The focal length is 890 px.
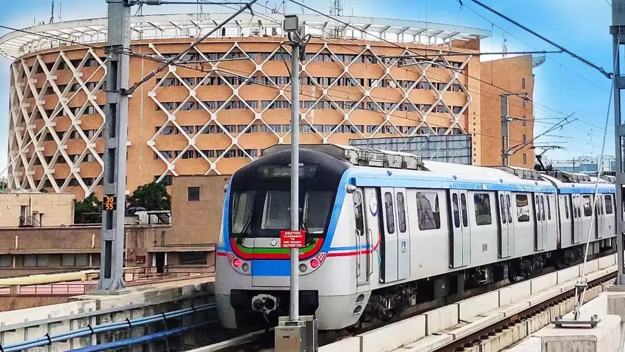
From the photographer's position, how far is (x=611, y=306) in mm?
17333

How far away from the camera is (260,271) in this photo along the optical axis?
14.0 metres

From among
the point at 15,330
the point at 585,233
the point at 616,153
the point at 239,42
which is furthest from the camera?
the point at 239,42

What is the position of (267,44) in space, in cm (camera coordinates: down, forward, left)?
(-1127, 7695, 386)

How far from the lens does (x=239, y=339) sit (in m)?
14.4

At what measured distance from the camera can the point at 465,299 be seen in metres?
19.8

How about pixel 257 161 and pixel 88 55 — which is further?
pixel 88 55

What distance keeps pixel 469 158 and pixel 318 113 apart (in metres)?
29.2

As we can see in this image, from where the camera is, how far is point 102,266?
15.8 m

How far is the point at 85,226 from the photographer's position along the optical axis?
45698 mm

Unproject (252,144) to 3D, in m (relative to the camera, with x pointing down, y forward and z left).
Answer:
(-2.82, 79.18, 5.32)

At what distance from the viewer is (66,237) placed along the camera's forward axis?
45.6 meters

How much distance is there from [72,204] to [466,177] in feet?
129

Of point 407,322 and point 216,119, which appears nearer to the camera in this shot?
point 407,322

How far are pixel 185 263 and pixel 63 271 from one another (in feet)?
20.2

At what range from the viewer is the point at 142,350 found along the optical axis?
47.9 feet

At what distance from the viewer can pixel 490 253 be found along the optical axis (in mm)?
20313

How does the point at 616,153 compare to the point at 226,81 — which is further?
the point at 226,81

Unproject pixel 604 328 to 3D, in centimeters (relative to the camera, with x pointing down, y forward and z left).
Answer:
(252, 1446, -483)

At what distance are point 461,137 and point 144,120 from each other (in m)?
37.6

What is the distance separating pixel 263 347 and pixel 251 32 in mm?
65614

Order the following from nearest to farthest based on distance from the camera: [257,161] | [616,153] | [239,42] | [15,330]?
1. [15,330]
2. [257,161]
3. [616,153]
4. [239,42]

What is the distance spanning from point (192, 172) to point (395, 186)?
216ft
